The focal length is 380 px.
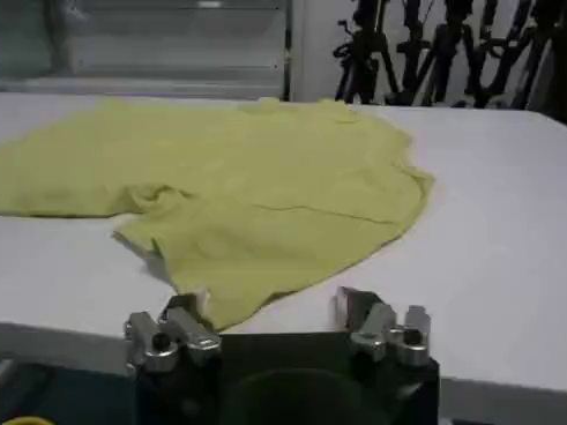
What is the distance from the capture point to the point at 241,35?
1421 mm

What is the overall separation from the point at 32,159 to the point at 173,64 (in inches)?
47.05

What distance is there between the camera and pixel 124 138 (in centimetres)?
48.4

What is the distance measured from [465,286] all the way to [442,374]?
3.08 inches

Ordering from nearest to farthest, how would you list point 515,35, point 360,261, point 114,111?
point 360,261 → point 114,111 → point 515,35

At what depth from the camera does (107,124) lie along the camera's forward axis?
1.791 feet

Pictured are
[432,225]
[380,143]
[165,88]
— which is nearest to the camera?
[432,225]

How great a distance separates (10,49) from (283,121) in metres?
1.229

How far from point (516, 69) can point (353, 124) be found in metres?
1.115

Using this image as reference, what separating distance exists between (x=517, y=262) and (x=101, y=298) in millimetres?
276

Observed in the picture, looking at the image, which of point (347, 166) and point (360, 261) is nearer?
point (360, 261)

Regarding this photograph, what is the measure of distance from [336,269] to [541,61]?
1303mm

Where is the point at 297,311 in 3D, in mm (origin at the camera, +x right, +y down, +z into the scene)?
(8, 57, 219)

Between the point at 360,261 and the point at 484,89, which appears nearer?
the point at 360,261

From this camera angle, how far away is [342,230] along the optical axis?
0.969 ft

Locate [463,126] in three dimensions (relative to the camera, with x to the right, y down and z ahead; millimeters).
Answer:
(267, -127, 580)

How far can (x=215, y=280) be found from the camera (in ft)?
0.774

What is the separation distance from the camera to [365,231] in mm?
295

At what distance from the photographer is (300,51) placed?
152.0cm

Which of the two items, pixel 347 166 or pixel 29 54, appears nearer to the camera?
pixel 347 166

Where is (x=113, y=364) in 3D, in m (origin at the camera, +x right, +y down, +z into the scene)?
(-0.094, 0.084, 0.205)

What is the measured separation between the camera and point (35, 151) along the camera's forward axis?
0.435m

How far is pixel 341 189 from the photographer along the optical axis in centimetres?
35.8
